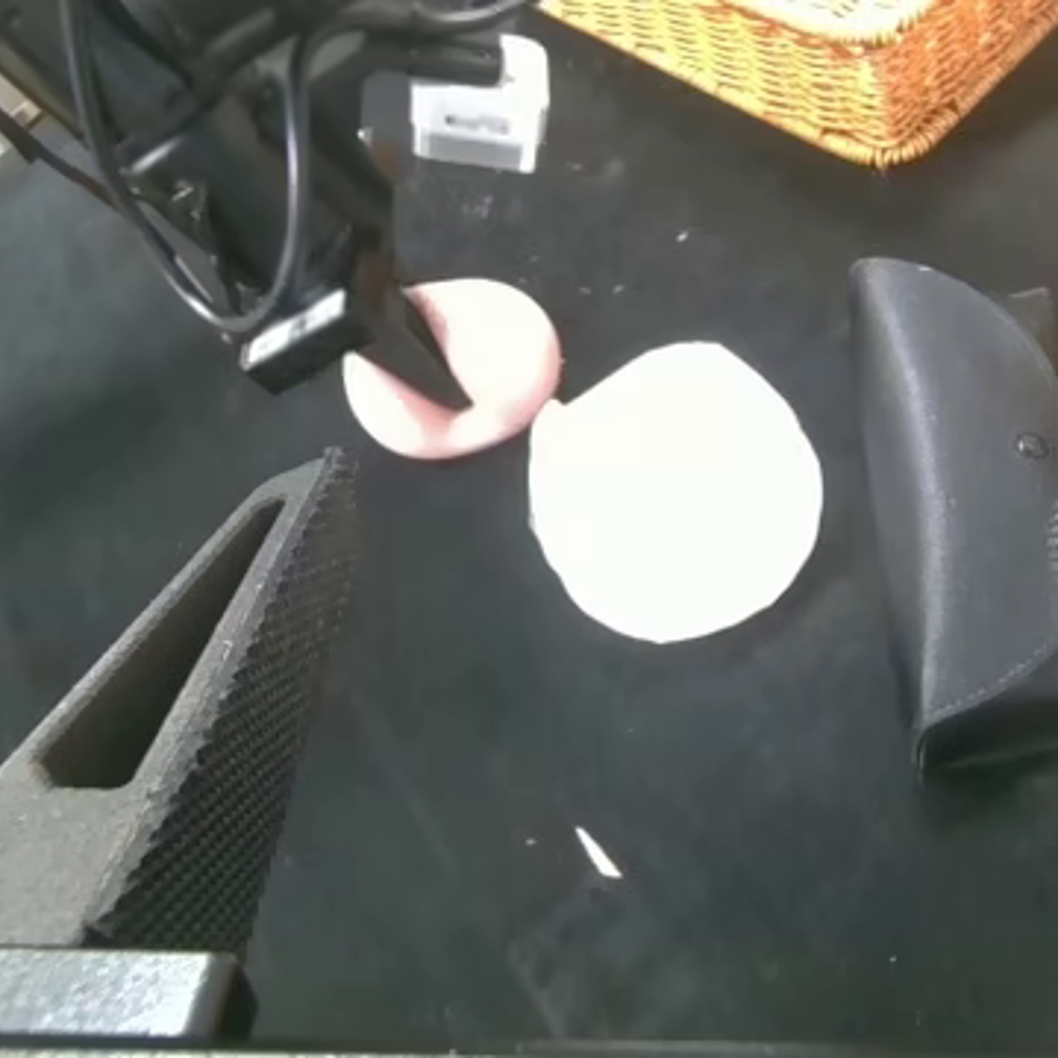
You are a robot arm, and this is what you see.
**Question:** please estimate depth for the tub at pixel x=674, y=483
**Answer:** Approximately 0.331 m

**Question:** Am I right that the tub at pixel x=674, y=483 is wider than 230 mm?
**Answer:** No

